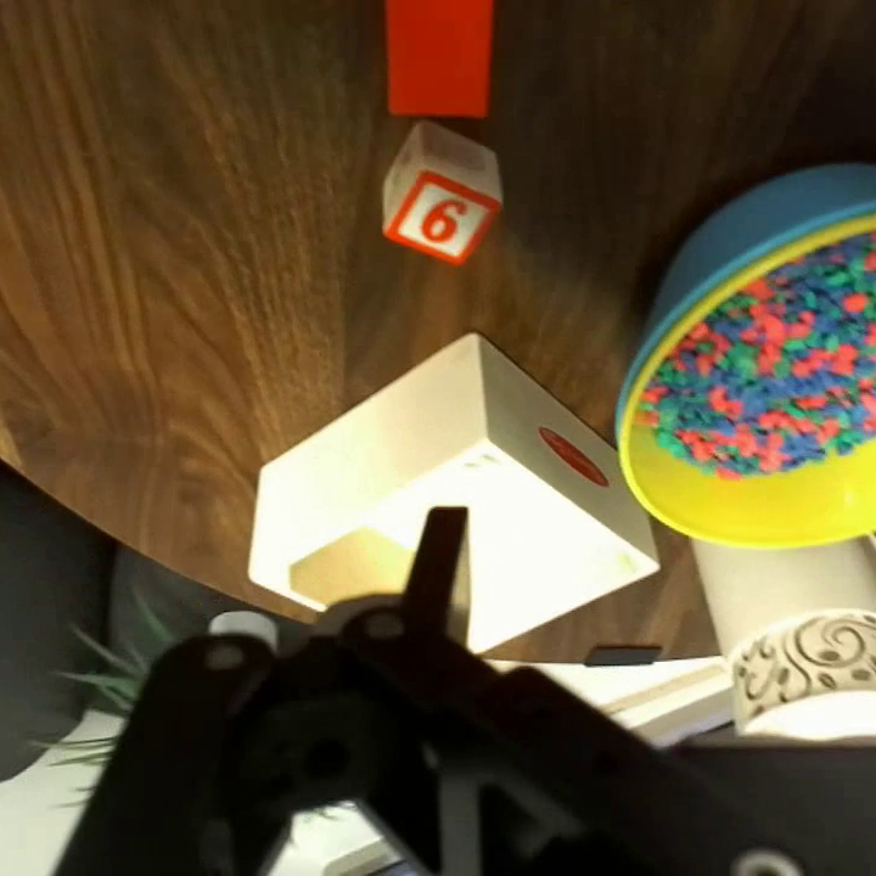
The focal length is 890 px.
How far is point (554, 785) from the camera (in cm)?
8.1
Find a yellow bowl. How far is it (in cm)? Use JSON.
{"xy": [854, 494], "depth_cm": 40.2}
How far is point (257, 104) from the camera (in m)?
0.288
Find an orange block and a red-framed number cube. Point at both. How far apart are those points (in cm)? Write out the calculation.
Orange block: at (454, 80), depth ~ 28.9 cm
Red-framed number cube: at (443, 178), depth ~ 28.0 cm
Offset in the image plane ~ 3.4 cm
Depth offset = 28.9 - 28.0 = 0.9 cm
Distance = sqrt(offset in the image plane**2 + depth offset**2) = sqrt(3.4**2 + 0.9**2) = 3.5 cm
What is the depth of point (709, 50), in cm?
29.1
